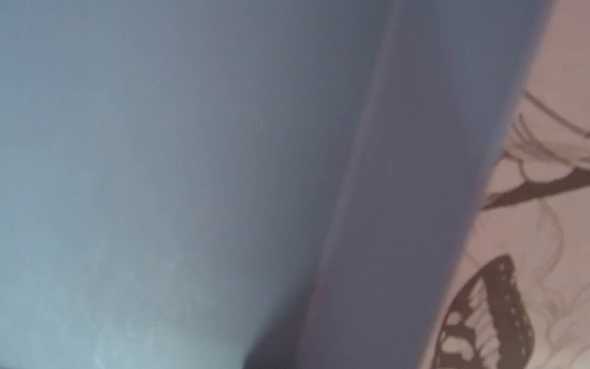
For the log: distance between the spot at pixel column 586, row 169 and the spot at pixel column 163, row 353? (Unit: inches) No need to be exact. 4 in
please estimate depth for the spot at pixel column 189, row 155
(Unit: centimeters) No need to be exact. 8 cm
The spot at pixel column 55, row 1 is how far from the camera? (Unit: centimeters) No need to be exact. 8 cm
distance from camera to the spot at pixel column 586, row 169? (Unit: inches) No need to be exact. 3 in
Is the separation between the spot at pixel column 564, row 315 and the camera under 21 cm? Yes
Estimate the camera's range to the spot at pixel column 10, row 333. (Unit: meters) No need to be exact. 0.09 m
